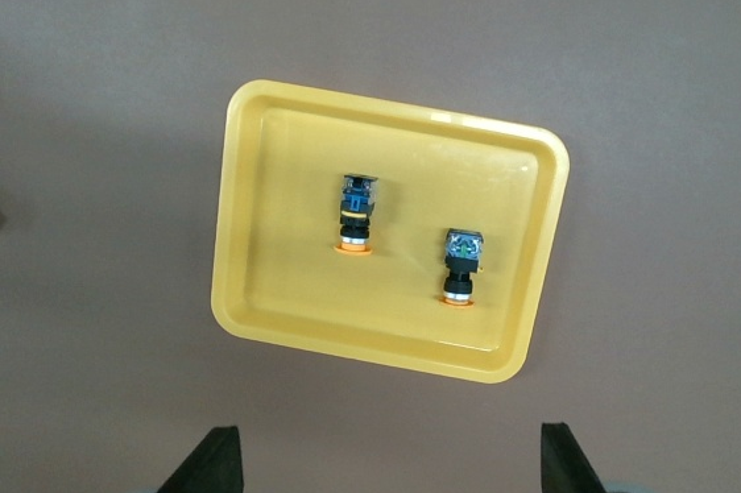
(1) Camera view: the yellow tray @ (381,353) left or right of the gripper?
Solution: left
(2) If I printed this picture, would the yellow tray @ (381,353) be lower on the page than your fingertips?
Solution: no
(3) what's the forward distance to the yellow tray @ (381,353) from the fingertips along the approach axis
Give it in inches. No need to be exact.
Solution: 14
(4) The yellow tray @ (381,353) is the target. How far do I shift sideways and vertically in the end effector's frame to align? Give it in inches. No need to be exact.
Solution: 1 left / 4 down
